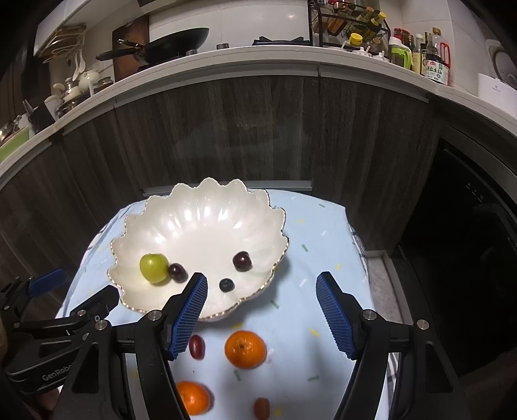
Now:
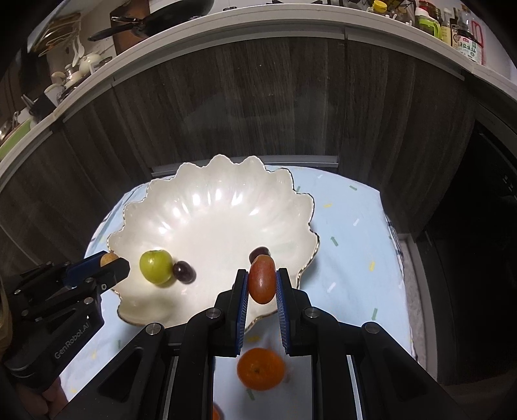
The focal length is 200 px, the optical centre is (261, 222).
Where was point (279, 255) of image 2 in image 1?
[259, 258]
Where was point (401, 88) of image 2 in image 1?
[368, 117]
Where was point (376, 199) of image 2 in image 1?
[342, 214]
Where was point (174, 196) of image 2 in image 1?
[168, 211]
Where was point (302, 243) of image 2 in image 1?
[275, 246]
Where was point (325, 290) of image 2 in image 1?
[297, 286]
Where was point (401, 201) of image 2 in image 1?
[373, 220]
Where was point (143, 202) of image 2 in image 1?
[142, 214]
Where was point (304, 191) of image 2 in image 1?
[278, 206]
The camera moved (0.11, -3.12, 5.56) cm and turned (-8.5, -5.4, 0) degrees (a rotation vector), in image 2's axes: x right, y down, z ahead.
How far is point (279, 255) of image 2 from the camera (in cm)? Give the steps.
Same point in image 1: (259, 258)
Lens distortion: small
Without the rotation = (259, 258) rotated by (8.5, 5.4, 0) degrees = (278, 228)
Disparity in y = 228 - 255 = -27 px
Pixels from centre = 228 - 222 = 6 px
Depth = (focal length · move down - pixels from centre · move ahead) / disparity = (200 · (-3.12) - 6 · 5.56) / (-27) = (-624 - 33.36) / (-27) = -657.36 / (-27) = 24.3 cm
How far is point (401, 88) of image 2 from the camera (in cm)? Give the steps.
Same point in image 1: (368, 117)
Lens distortion: too large to triangulate
Depth ≈ 29.0 cm
